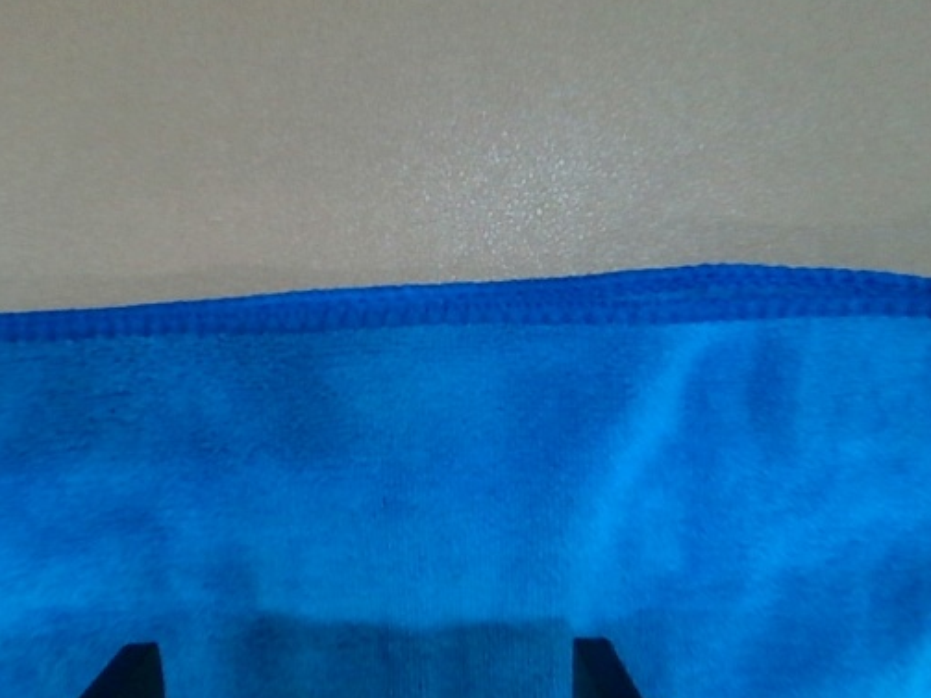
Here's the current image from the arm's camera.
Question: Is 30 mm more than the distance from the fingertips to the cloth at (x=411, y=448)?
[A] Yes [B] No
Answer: [B]

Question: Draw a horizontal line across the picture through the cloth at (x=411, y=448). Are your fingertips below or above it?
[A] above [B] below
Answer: [B]

